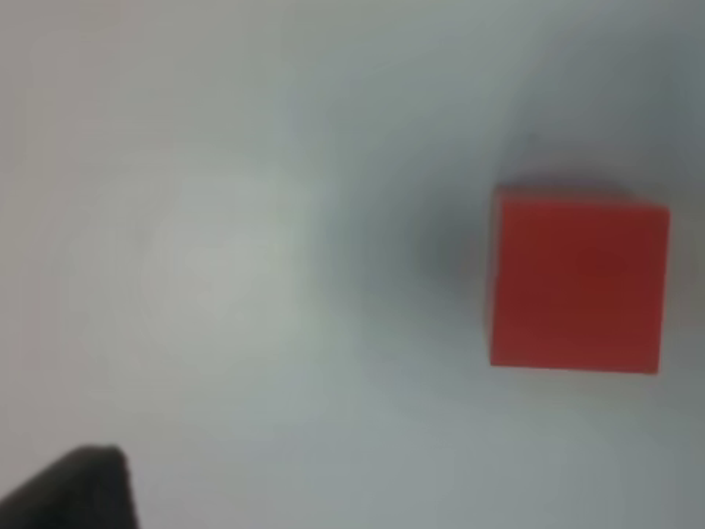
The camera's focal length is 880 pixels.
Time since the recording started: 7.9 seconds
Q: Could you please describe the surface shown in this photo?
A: It is a plain, smooth, pale grey or whitish surface.
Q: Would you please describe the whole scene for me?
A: A red cube-shaped block sits on a plain, pale surface, towards the right side of the view. Soft shadows fall around the block, and a brighter patch of light shows on the surface to its left. A blurry black object, probably part of the gripper, pokes into the bottom-left corner.
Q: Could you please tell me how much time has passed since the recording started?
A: The recording started 7.9 seconds ago.
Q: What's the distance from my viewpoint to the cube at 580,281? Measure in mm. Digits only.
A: 200
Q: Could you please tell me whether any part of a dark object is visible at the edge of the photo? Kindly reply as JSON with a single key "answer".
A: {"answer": "yes"}
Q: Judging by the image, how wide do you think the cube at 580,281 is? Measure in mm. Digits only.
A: 39
